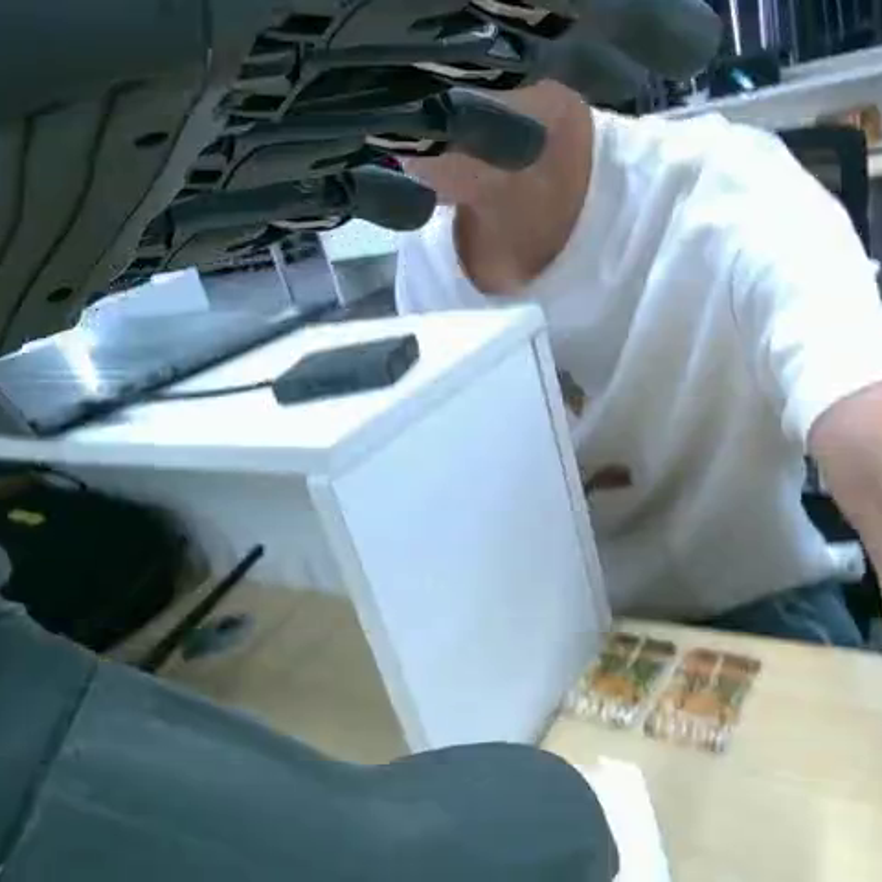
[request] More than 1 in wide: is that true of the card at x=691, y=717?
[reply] Yes
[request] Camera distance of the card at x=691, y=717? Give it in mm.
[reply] 496 mm
